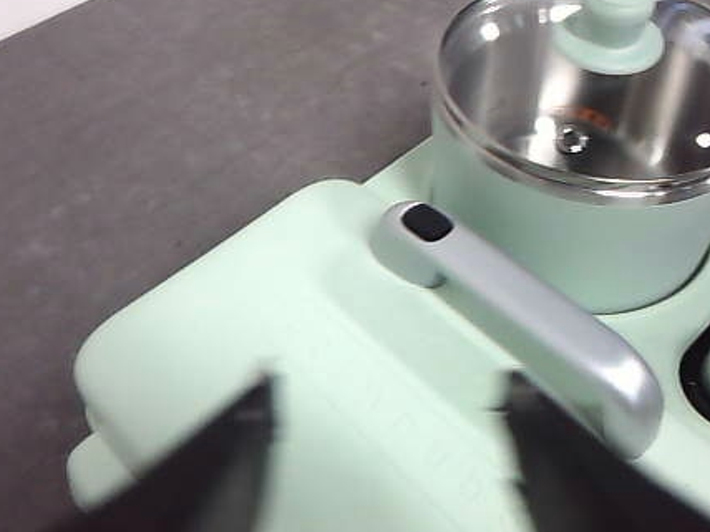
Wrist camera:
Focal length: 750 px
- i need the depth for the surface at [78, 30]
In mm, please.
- 631mm
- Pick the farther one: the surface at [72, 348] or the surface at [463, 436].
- the surface at [72, 348]
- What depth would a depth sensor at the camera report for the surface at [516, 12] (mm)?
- 375mm
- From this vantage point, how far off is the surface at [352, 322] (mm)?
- 335mm
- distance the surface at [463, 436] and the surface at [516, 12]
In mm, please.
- 214mm
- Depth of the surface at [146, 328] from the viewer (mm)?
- 338mm
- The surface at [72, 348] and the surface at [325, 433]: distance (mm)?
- 201mm
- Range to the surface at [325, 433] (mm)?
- 304mm
